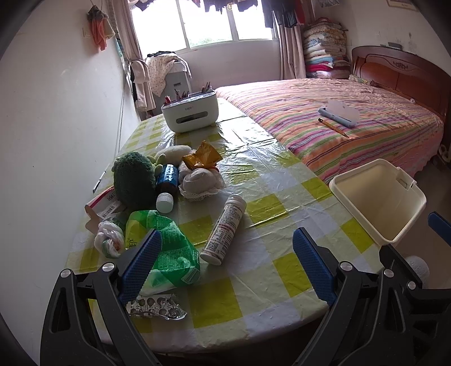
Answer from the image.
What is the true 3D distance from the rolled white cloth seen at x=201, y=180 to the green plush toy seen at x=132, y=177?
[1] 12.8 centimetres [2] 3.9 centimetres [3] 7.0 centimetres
[1]
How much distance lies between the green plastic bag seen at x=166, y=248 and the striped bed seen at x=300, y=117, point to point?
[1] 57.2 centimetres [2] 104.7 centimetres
[1]
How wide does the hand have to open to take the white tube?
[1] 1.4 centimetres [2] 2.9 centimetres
[2]
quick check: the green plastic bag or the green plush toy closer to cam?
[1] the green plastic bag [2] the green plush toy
[1]
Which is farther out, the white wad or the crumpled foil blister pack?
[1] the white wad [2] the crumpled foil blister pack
[1]
